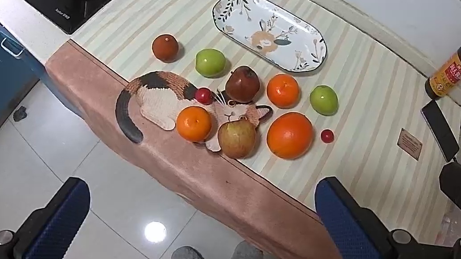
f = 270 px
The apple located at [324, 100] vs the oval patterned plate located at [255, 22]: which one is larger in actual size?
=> The oval patterned plate.
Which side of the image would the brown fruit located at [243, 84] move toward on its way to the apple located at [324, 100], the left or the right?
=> Right.
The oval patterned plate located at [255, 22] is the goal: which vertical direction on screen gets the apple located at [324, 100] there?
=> Up.
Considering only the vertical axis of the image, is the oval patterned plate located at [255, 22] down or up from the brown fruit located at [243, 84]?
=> Up.
